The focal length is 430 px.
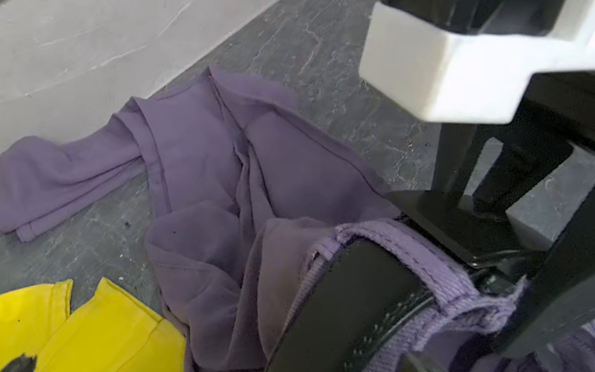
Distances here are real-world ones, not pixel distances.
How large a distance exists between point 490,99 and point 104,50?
0.569 metres

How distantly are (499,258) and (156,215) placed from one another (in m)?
0.401

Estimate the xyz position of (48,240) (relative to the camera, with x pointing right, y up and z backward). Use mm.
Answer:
(-304, -63, -481)

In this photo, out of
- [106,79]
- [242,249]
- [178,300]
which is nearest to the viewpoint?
[178,300]

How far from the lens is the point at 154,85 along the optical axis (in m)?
0.644

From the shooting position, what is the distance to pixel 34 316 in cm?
42.0

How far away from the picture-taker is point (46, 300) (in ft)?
1.402

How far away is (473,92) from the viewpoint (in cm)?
11.3

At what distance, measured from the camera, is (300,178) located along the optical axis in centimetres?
46.9

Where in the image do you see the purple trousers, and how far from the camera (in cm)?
[201, 175], 51.3 cm

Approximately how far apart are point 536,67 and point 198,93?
50.6cm

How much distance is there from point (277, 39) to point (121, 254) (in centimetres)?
39.8

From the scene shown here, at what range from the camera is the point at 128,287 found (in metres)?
0.438

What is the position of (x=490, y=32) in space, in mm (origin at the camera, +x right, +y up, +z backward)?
(43, 34, -107)

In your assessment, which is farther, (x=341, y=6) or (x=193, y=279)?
(x=341, y=6)

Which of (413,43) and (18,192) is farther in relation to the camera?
(18,192)

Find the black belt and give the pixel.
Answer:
(334,340)

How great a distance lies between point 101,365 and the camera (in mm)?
384

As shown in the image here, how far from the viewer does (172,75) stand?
2.173 feet
